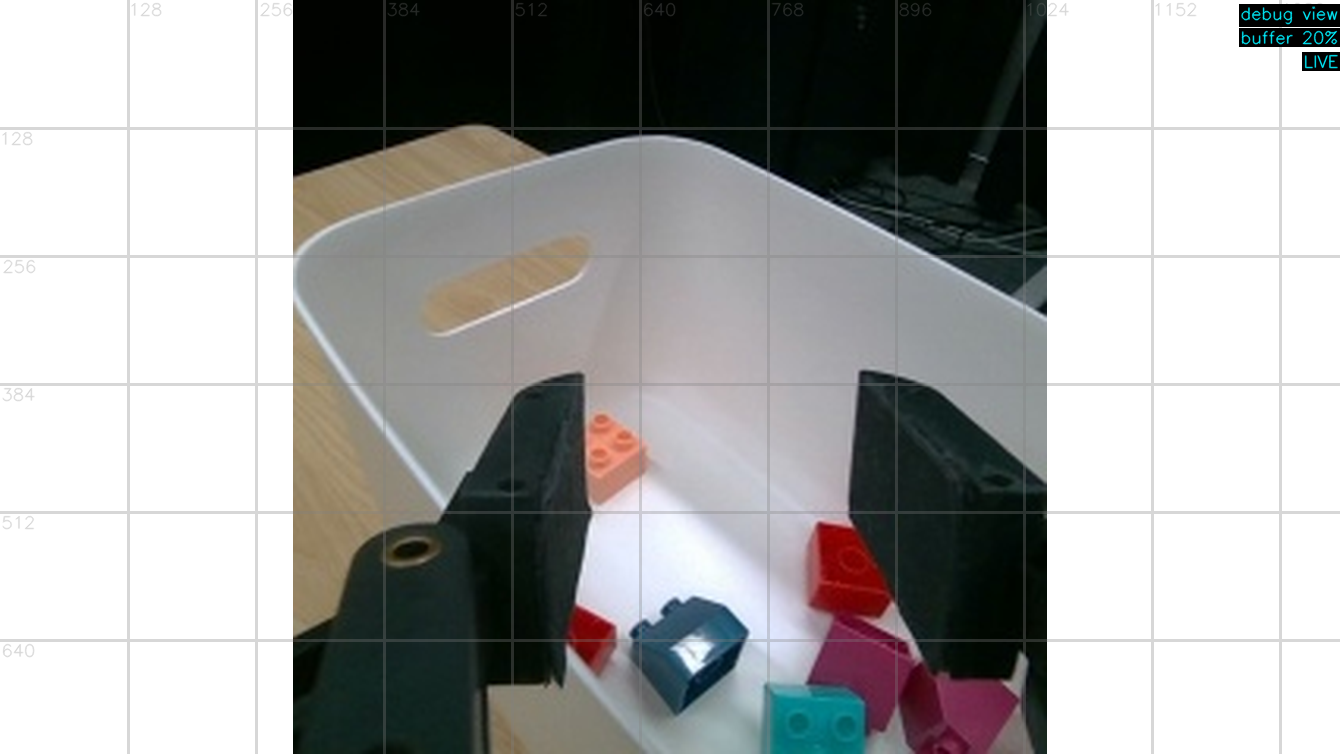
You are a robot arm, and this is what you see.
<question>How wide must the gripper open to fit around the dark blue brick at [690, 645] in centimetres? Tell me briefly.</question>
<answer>Around 4.0 cm across.</answer>
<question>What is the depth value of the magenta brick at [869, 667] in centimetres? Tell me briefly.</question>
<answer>Somewhere near 24.6 cm.</answer>
